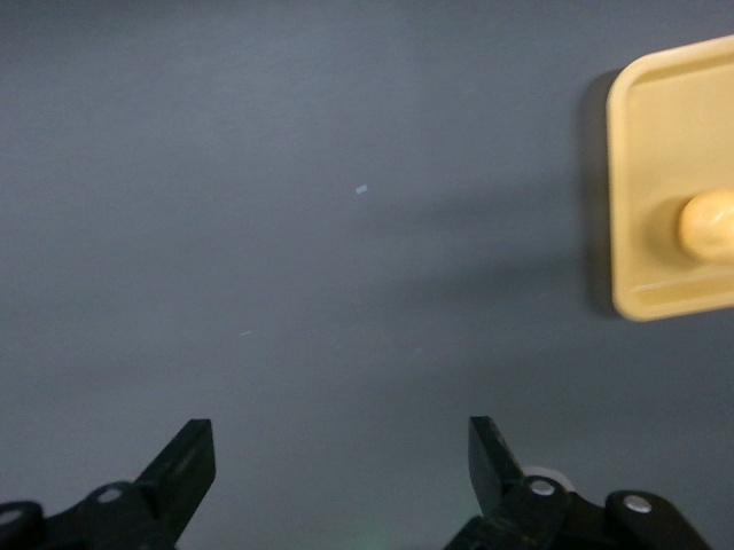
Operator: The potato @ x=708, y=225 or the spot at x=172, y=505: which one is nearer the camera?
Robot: spot at x=172, y=505
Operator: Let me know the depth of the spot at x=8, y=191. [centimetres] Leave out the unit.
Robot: 47.4
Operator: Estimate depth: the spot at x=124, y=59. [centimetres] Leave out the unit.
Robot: 42.9
